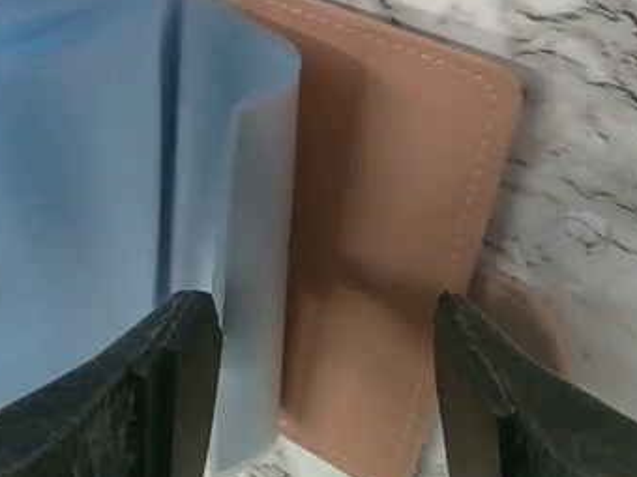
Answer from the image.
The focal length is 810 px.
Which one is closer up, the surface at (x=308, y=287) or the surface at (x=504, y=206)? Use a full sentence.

Between the surface at (x=504, y=206) and the surface at (x=308, y=287), the nearer to the camera turns out to be the surface at (x=504, y=206).

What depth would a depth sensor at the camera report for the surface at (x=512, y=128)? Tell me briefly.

The camera depth at the surface at (x=512, y=128) is 14.1 cm.

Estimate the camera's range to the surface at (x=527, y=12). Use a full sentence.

Relative to the camera, the surface at (x=527, y=12) sits at a depth of 13.4 cm.

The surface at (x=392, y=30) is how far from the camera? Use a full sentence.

As far as I can tell, the surface at (x=392, y=30) is 14.6 cm from the camera.

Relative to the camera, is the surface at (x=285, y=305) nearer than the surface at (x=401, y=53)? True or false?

False.

